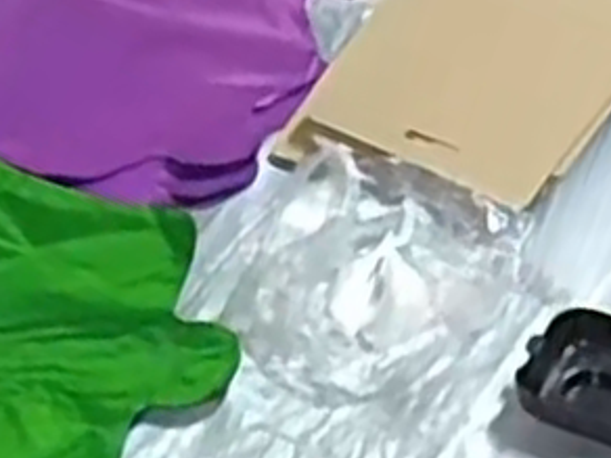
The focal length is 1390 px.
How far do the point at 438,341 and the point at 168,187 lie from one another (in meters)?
0.17

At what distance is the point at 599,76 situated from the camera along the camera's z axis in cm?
65.3

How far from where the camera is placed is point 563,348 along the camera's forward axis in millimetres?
550

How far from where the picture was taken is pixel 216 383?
1.832 feet

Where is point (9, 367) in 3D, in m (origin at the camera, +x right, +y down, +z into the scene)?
(-0.125, 0.058, 0.584)

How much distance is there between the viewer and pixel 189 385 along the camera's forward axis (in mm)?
557

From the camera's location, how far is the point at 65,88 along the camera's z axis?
75.4cm

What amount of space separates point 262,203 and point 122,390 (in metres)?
0.12

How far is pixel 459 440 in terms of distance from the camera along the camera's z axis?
0.54m

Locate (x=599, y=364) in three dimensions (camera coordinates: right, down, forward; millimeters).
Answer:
(116, 54, 549)

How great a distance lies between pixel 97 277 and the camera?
1.989ft

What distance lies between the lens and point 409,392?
1.841ft

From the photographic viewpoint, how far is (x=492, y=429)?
547 millimetres

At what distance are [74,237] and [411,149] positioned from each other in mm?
158

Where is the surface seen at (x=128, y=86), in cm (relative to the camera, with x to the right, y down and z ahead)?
(-9.4, -7.5, 73.3)
